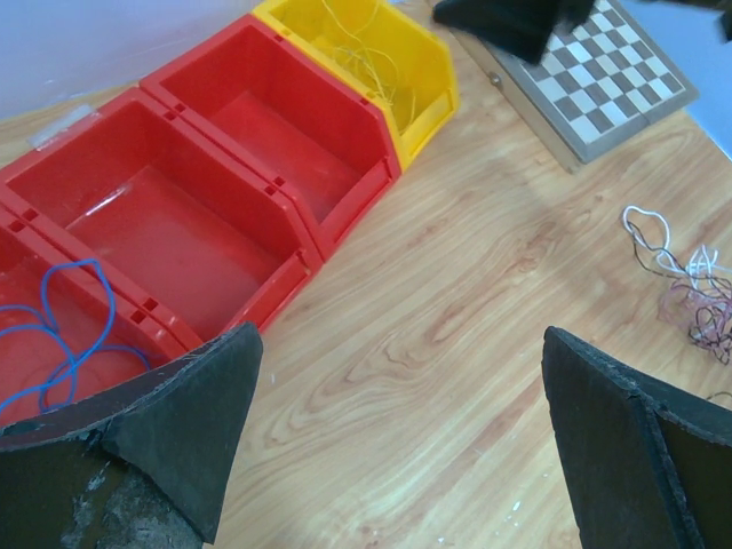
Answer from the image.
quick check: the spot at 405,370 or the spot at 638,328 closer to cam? The spot at 405,370
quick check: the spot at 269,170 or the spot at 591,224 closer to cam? The spot at 269,170
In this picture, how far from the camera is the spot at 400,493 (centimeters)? Approximately 37.0 centimetres
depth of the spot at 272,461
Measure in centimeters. Approximately 35.9 centimetres
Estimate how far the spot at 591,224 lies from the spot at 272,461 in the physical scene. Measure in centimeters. Approximately 41.0 centimetres
